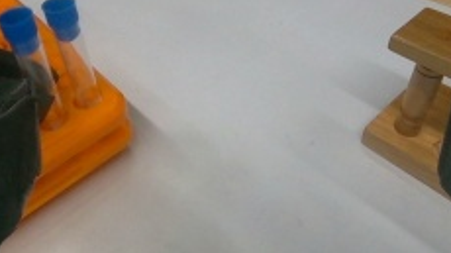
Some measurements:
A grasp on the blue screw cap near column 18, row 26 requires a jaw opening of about 0.015m.
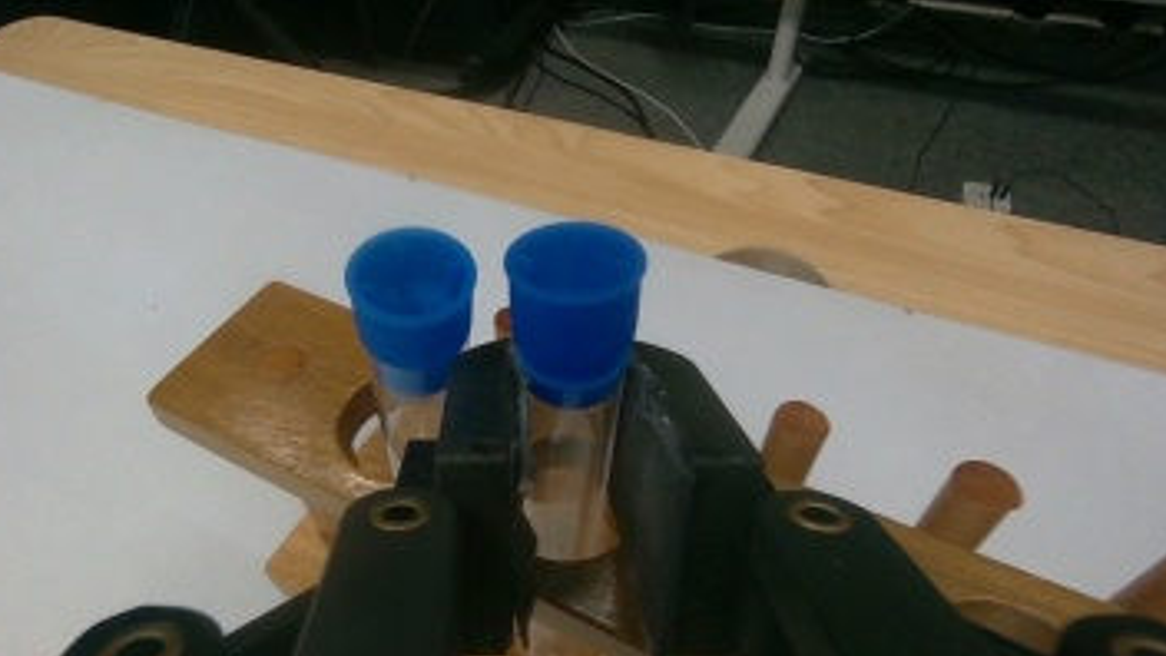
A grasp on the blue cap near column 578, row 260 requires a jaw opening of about 0.012m.
